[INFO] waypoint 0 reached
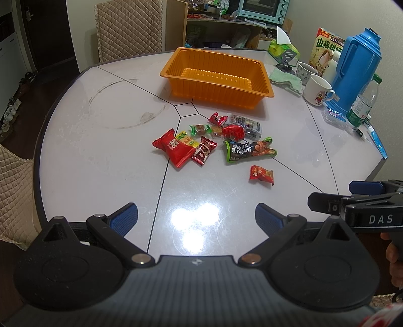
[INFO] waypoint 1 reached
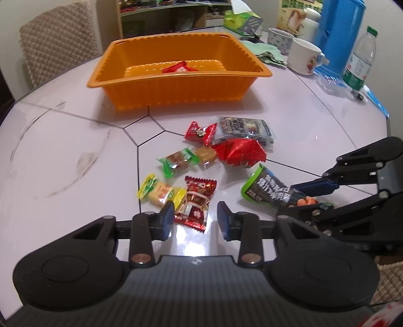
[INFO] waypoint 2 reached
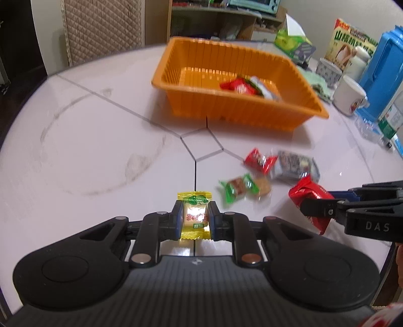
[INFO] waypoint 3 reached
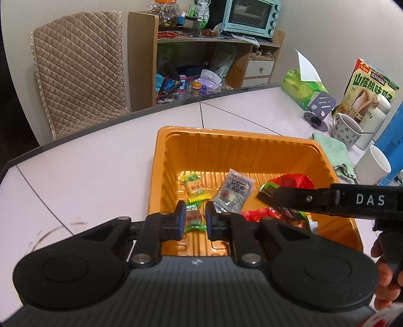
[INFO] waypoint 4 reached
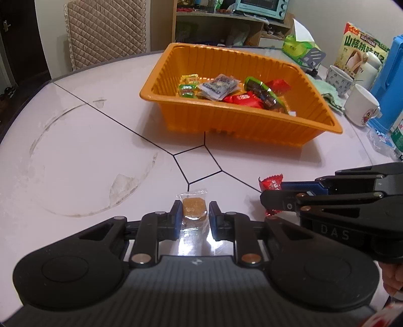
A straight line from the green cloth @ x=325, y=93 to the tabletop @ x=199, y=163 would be 364 millimeters long.
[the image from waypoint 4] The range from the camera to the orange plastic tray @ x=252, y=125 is 235 millimeters.
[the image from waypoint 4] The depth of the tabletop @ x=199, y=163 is 231 millimeters.
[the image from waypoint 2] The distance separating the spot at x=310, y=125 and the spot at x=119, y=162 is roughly 351 millimeters.
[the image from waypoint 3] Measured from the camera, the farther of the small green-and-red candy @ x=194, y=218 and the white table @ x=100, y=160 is the white table.
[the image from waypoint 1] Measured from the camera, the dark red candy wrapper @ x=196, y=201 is 183 millimeters away.
